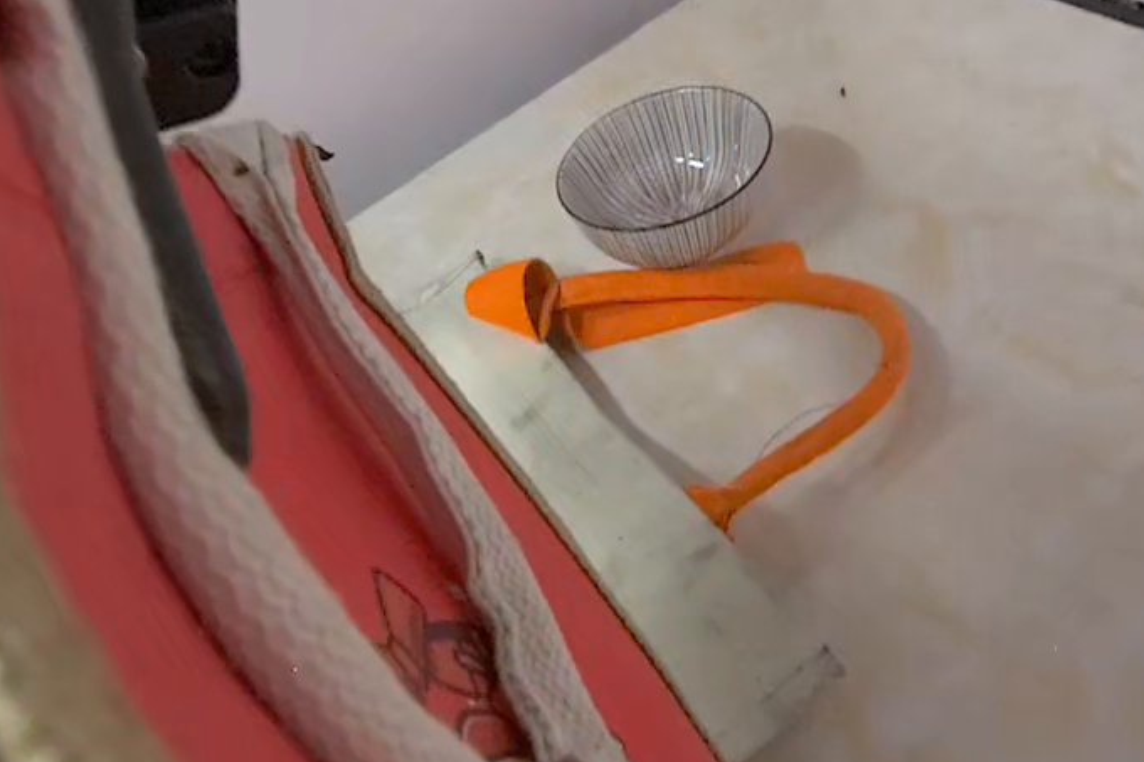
Prompt: Planning a pinch grasp on the bowl located at (656, 177): how wide is it (centimeters)? Leave out the unit.
Response: 10.3

